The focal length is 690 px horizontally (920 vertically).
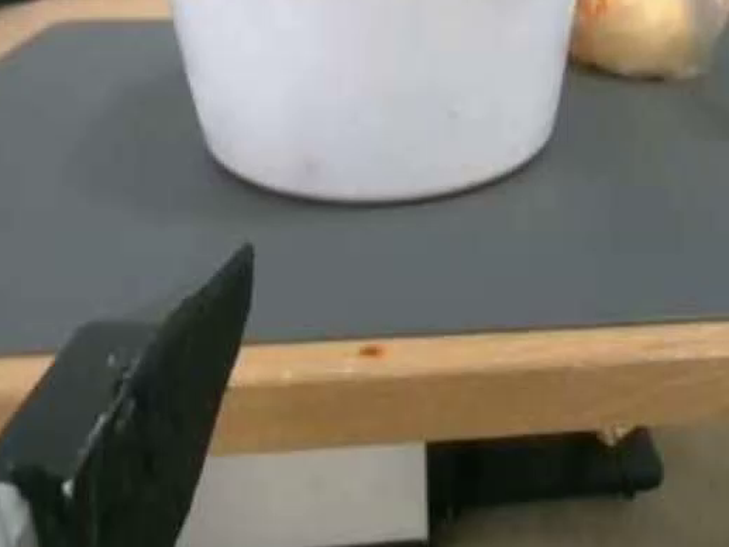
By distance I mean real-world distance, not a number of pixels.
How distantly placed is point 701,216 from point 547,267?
8.2 cm

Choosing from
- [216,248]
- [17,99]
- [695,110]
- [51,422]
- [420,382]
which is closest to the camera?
[51,422]

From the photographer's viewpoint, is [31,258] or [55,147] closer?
[31,258]

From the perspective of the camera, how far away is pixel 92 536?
3.38 inches

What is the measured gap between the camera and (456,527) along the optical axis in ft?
3.979

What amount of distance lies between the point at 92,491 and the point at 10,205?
0.287 metres

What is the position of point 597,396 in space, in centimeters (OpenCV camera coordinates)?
(8.5, 3.4, 24.0)

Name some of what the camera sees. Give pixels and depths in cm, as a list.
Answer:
- bowl [370,48]: 27.9 cm

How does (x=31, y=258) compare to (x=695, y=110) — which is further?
(x=695, y=110)

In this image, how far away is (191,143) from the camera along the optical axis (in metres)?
0.388

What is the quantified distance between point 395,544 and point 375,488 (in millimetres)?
89

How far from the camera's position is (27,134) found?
16.04 inches

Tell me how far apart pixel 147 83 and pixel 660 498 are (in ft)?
3.581

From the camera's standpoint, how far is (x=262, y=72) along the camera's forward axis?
0.299m

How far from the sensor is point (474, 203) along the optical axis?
0.315m

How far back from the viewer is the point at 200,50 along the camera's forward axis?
0.318m

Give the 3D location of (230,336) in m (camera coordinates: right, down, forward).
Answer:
(-0.023, 0.008, 0.124)

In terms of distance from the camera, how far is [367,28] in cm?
27.5
